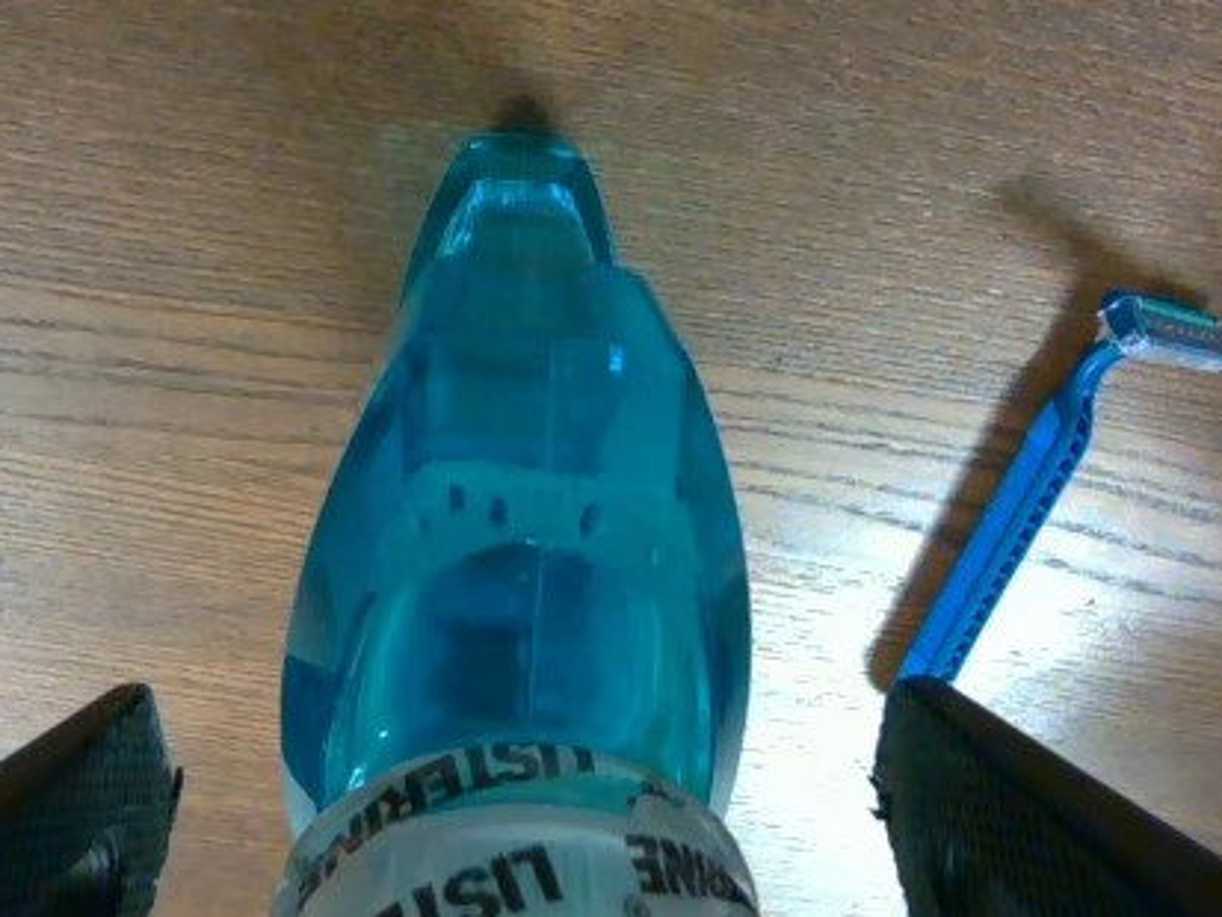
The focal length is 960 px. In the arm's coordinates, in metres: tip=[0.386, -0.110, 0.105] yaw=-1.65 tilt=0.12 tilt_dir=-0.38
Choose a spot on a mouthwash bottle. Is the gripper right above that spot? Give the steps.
Mouthwash bottle: pixel (489, 817)
Where the gripper would land: (513, 367)
Gap right in the picture ≈ -0.004 m
Gap up in the picture ≈ 0.022 m (as if seen from straight overhead; perspective puts the point's pixel below the landing spot)
Picture right, in the arm's axes = (cos(yaw), sin(yaw)) = (cos(-1.65), sin(-1.65)) = (-0.079, -0.997)
Picture up, in the arm's axes = (-sin(yaw), cos(yaw)) = (0.997, -0.079)
Move = gap right × picture right + gap up × picture up = -0.004 × (-0.079, -0.997) + 0.022 × (0.997, -0.079) = (0.022, 0.002) m
Target = tip + move = (0.386, -0.110) + (0.022, 0.002) = (0.408, -0.108) m
Distance to move = √(0.022² + 0.002²) = 0.022 m
Lined up (within 0.02 m)? 0.022 ≥ 0.02, so no
